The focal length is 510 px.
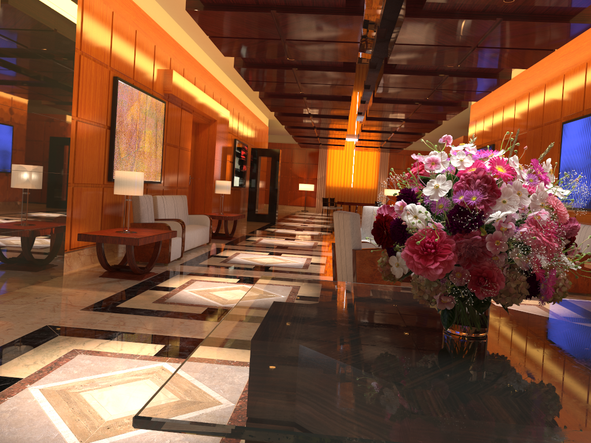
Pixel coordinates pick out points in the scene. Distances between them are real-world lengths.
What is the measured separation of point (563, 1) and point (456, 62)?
2401 millimetres

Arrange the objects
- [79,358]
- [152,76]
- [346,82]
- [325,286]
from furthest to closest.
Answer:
[346,82] > [152,76] > [79,358] > [325,286]

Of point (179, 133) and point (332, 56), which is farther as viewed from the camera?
point (179, 133)

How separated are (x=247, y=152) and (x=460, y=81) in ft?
30.7

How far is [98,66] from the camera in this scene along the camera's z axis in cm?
663

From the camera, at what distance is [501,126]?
1200 cm

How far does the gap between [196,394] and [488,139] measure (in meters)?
13.2

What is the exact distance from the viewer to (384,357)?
136cm

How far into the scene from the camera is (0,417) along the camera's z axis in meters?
2.45

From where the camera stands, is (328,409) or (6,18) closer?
(328,409)

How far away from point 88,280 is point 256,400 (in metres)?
5.34

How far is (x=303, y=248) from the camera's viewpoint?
1027 centimetres

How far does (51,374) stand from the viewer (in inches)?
119

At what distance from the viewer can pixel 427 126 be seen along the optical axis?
15.0 metres

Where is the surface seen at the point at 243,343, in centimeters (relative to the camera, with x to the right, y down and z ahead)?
(-14, 39, 141)

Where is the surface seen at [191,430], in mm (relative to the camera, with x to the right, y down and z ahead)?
(-189, 417, 929)

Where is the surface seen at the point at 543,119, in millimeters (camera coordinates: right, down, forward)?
(4621, -1518, 9534)

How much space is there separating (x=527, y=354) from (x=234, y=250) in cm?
804

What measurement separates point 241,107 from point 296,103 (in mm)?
4120

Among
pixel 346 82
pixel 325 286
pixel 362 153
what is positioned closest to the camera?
pixel 325 286

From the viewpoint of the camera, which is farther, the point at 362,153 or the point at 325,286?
the point at 362,153

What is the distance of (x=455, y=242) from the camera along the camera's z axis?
56.5 inches

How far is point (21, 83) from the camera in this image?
4.98 metres
